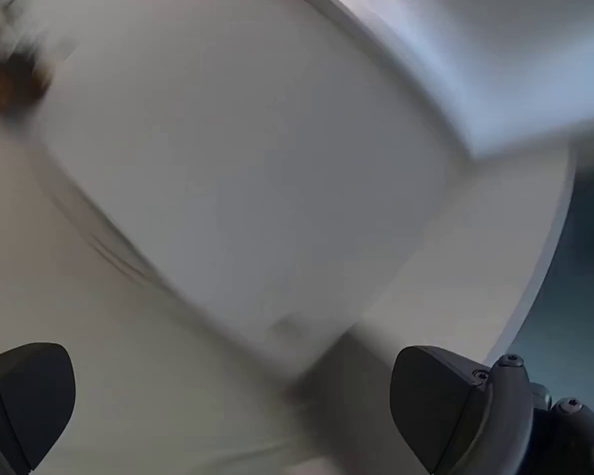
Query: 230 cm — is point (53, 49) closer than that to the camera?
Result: yes
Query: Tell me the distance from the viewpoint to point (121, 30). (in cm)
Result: Roughly 116.4 cm.
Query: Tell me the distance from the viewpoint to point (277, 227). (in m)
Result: Maybe 1.470 m.
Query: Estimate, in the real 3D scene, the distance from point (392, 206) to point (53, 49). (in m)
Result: It's about 2.377 m.
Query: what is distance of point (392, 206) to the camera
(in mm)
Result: About 1619 mm from the camera.
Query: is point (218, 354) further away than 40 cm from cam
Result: yes
